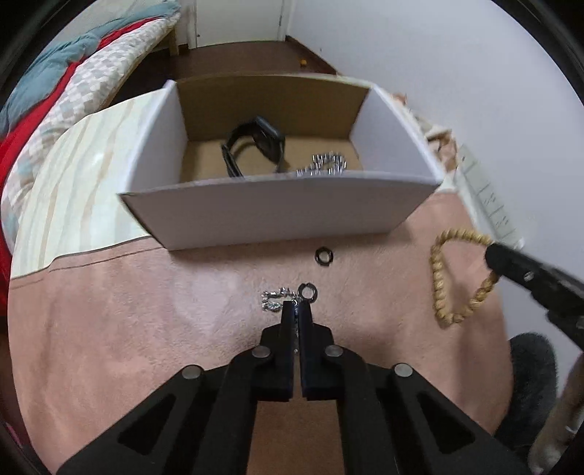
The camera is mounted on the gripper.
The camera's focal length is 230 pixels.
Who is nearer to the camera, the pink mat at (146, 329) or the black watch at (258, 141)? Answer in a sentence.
The pink mat sits closer.

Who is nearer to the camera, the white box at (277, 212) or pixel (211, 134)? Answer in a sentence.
The white box at (277, 212) sits closer.

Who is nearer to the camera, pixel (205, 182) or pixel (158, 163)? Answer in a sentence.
Pixel (205, 182) sits closer.

